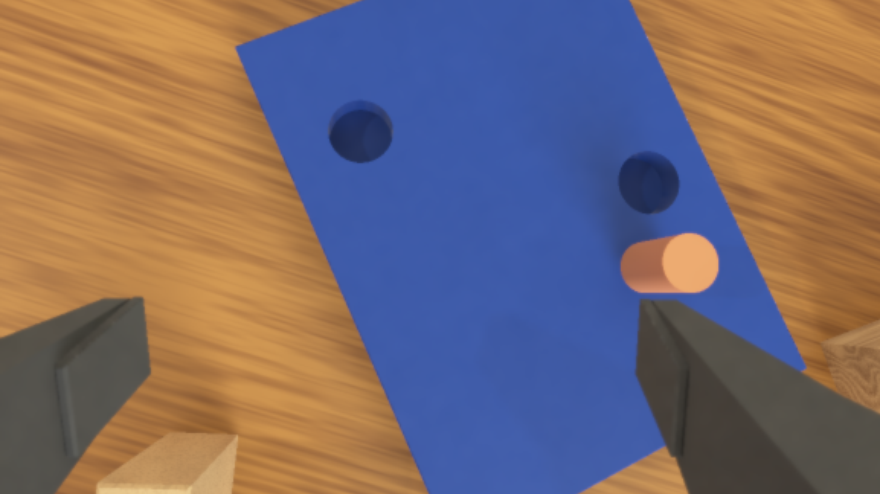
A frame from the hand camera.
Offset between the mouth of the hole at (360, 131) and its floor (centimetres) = 1.2
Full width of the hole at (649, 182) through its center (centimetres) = 2.0
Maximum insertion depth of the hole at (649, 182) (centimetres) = 1.3
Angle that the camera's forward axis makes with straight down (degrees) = 7
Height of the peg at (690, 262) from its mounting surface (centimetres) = 3.3
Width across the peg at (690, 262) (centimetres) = 1.5
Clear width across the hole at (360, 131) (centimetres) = 1.9
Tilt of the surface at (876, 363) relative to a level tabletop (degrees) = 90
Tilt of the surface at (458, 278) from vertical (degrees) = 90
